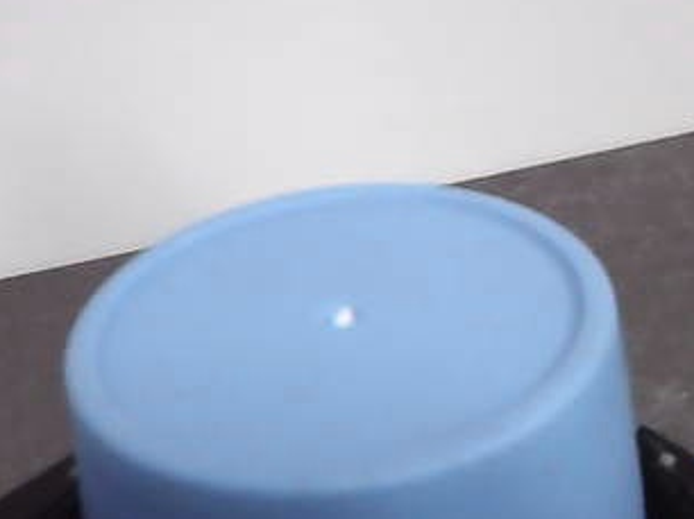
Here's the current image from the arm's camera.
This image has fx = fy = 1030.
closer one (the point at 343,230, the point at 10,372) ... the point at 343,230
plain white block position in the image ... can't see any plain white block
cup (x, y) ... 345,329
